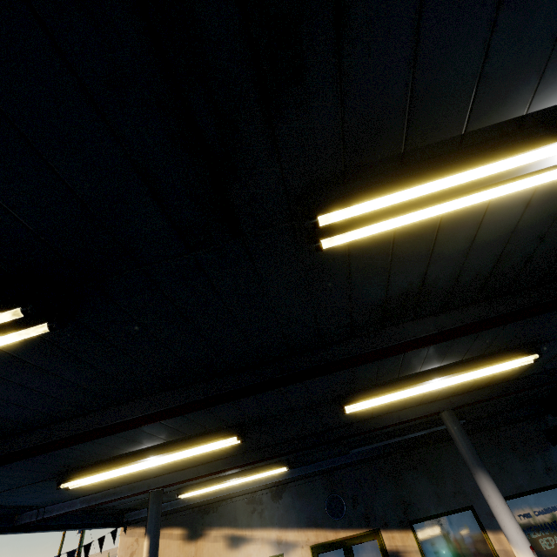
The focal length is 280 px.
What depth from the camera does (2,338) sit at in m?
1.69

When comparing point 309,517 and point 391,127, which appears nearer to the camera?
point 391,127

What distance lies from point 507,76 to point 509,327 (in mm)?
3340

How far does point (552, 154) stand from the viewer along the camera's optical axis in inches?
56.4

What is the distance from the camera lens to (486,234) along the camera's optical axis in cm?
213

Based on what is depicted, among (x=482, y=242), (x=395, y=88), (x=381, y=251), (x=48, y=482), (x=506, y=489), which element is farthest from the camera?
(x=506, y=489)

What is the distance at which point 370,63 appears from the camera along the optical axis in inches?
46.3

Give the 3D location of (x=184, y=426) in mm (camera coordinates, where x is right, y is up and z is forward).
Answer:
(-1354, -2128, 3994)

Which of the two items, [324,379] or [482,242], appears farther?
[324,379]

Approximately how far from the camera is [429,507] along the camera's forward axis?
7.50 m

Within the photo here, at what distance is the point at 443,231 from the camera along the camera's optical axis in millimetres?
2021

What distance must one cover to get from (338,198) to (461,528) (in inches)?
391

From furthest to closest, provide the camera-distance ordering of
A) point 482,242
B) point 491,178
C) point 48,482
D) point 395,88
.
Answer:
point 48,482, point 482,242, point 491,178, point 395,88

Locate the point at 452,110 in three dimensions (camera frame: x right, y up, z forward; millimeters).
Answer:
(863, 837, 1385)

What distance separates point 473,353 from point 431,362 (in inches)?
25.6

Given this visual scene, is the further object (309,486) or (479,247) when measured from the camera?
(309,486)

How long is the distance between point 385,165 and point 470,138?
1.57ft

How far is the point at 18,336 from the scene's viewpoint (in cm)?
168

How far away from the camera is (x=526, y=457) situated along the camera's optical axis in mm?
7711

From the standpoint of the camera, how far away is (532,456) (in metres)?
7.69

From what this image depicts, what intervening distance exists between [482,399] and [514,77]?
6079 mm

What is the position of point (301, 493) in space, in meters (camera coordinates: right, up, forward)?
(0.69, -6.40, 8.30)

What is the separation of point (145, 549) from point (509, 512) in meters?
6.42
